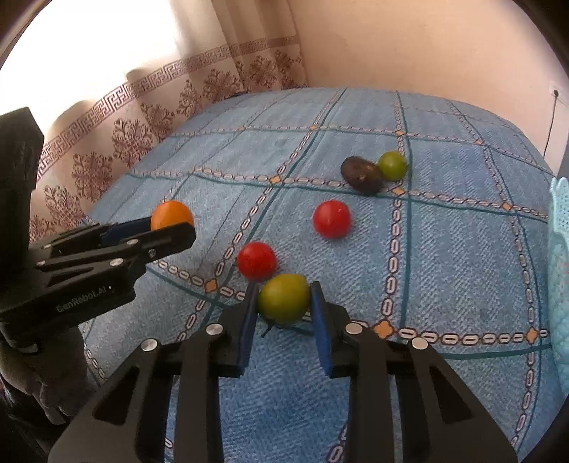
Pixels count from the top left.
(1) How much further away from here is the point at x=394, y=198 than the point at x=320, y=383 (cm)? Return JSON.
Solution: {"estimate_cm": 7.7}
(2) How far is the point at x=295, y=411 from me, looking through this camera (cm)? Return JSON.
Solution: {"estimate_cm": 9.0}
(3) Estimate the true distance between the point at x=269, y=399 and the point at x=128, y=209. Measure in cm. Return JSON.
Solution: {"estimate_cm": 30.8}
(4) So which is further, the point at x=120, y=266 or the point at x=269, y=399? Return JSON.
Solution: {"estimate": "point at x=269, y=399"}
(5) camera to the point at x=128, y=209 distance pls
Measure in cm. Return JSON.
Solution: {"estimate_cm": 26.6}
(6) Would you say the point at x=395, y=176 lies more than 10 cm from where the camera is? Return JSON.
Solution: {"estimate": true}
